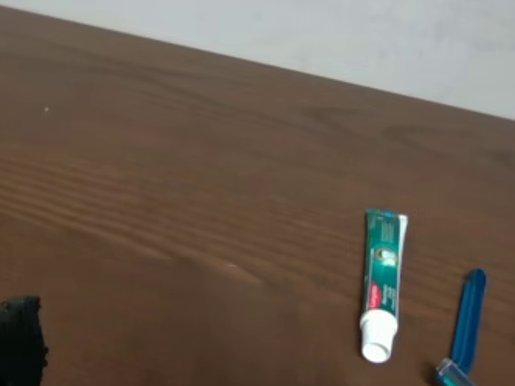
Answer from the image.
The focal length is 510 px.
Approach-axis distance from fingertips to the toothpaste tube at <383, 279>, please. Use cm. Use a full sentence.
The remaining forward travel before the fingers are even with the toothpaste tube at <383, 279> is 17.5 cm.
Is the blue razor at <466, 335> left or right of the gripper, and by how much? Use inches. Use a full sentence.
The side offset from the fingertips to the blue razor at <466, 335> works out to 4.7 in right.
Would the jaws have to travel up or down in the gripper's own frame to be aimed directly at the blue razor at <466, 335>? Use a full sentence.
For pointing at the blue razor at <466, 335>, the required vertical shift in gripper coordinates is down.
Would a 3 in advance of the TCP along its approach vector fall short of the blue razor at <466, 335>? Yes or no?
yes
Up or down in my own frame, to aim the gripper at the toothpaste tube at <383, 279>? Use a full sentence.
For pointing at the toothpaste tube at <383, 279>, the required vertical shift in the end effector's frame is down.
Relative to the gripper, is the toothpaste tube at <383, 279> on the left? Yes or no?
no
